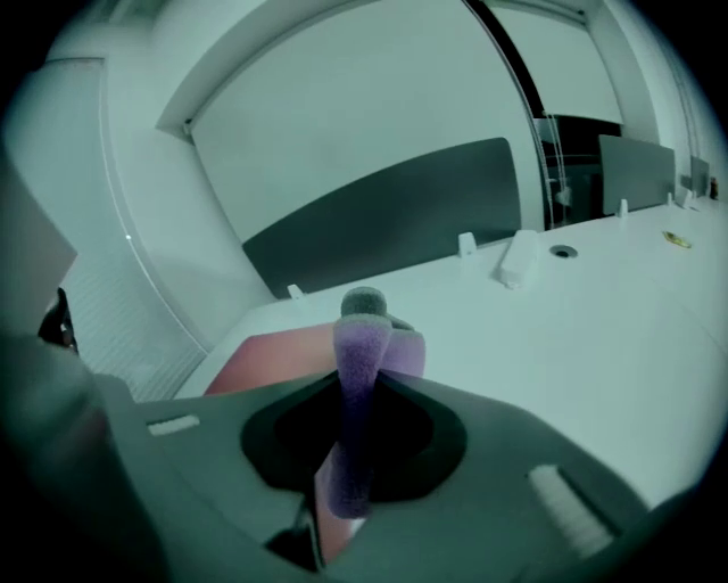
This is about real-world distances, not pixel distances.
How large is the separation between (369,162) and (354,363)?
2.141 ft

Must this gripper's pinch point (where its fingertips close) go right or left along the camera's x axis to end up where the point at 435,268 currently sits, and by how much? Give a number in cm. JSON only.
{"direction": "right", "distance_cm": 19.5}

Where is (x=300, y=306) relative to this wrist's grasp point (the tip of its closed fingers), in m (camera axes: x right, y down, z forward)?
(-0.190, 0.014, 0.434)

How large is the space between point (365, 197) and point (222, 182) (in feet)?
2.512

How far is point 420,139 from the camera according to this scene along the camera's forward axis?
46.3 centimetres

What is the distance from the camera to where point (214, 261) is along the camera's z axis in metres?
0.645

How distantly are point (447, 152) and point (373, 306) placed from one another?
41.0 cm

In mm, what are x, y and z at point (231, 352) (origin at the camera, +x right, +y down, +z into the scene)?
(-448, 229, 490)

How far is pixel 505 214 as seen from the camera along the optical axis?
339 mm

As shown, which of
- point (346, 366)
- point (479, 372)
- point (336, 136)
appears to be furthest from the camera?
point (336, 136)

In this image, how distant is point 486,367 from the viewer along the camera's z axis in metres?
0.186

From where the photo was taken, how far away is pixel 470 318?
0.258 metres

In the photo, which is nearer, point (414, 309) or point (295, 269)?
point (414, 309)

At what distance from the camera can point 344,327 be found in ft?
0.301

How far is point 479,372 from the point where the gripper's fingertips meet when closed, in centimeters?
19.1

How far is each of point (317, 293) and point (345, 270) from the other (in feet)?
0.446

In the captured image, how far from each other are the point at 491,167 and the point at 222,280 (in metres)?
1.045

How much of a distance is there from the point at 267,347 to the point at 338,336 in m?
0.411

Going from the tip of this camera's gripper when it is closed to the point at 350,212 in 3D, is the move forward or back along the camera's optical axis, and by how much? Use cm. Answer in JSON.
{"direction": "forward", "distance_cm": 30.2}

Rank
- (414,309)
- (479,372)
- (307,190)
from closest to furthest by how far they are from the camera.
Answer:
(479,372) < (414,309) < (307,190)

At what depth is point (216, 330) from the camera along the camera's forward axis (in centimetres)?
58.6

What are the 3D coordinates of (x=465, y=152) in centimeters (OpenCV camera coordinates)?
(23.5, -30.1, 29.0)

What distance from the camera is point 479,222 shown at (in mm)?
365

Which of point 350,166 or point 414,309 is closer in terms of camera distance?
point 414,309

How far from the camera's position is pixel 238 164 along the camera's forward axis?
1.861 ft

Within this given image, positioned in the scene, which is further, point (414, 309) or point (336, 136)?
point (336, 136)

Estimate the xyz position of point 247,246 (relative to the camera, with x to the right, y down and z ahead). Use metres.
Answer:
(-0.383, -0.134, 0.510)
